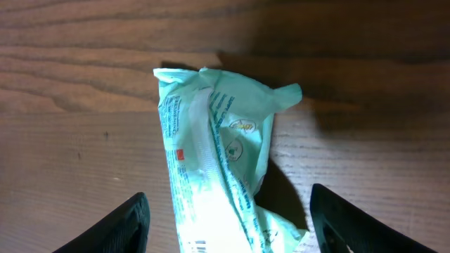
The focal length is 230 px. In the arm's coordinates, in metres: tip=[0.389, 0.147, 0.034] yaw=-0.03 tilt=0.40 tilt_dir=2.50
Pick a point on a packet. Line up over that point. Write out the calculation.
Packet: at (214, 169)
Where the gripper would land: (226, 202)
Gap right in the image ≈ -0.005 m
Gap up in the image ≈ 0.015 m
Image right, in the arm's axes = (cos(yaw), sin(yaw)) = (cos(-0.03), sin(-0.03)) = (1.000, -0.030)
Image up, in the arm's axes = (-sin(yaw), cos(yaw)) = (0.030, 1.000)
Move = gap right × image right + gap up × image up = -0.005 × (1.000, -0.030) + 0.015 × (0.030, 1.000) = (-0.005, 0.015) m
Goal = tip + move = (0.389, 0.147) + (-0.005, 0.015) = (0.384, 0.162) m
Length of the move = √((-0.005)² + 0.015²) = 0.016 m
Already lined up (within 0.02 m)? 0.016 < 0.02, so yes
